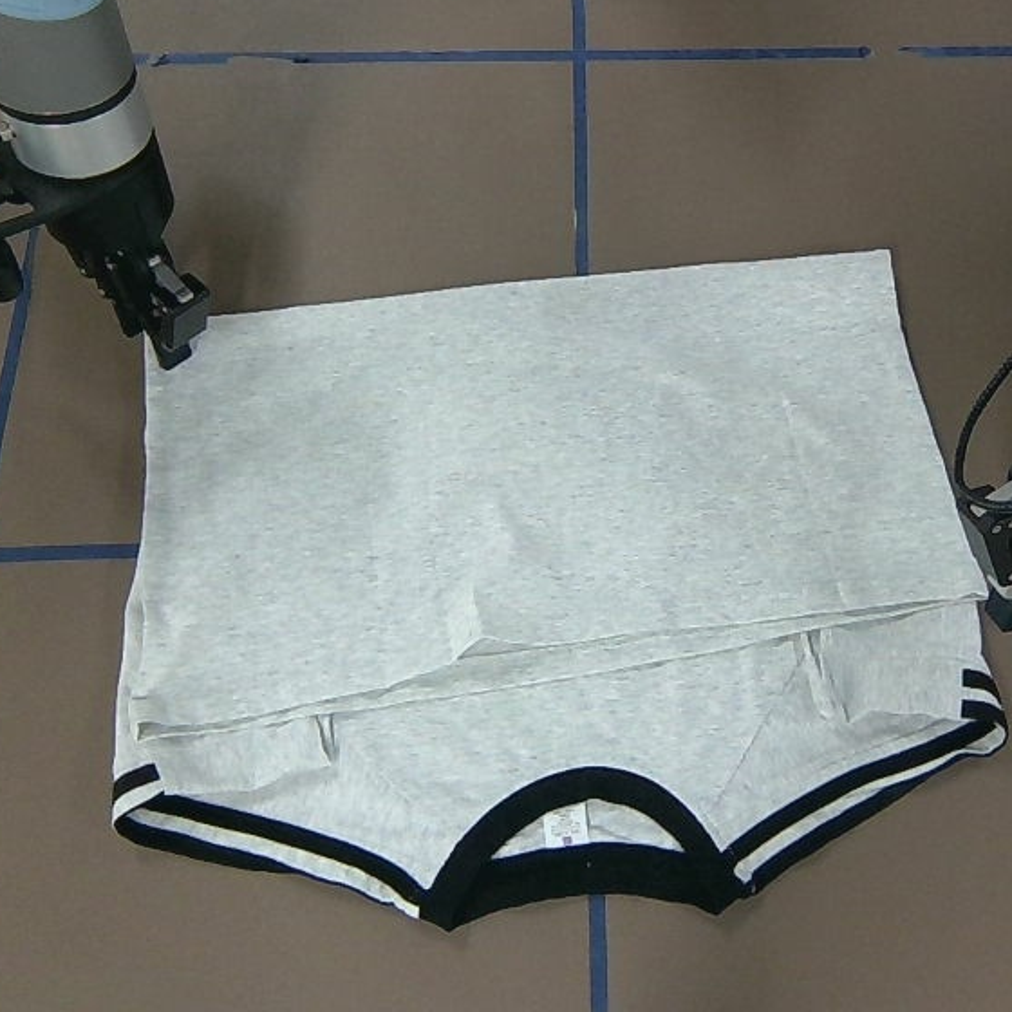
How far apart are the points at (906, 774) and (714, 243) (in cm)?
39.7
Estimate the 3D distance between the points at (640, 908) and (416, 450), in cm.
32.5
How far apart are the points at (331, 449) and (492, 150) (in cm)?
27.0
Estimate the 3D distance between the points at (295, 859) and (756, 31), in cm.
69.5
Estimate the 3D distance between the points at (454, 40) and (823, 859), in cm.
67.2
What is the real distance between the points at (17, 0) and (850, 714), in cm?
60.7
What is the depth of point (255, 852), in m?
0.738
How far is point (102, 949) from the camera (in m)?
0.722
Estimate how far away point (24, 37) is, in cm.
61.8
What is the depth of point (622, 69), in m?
1.003
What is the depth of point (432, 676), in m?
0.785
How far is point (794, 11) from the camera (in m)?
1.026
